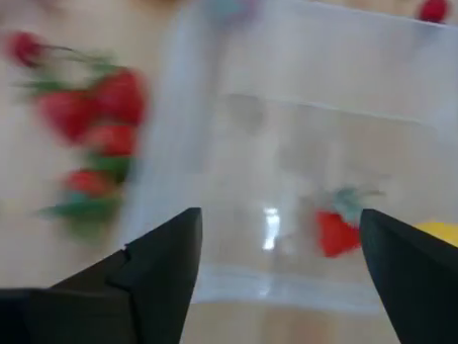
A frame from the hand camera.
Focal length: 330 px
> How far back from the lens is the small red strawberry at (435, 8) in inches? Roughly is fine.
10
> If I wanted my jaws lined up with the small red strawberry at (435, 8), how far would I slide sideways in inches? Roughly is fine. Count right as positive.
5
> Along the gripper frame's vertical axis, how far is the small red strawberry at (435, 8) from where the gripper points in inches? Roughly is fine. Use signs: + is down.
-3
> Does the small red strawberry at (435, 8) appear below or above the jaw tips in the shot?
above
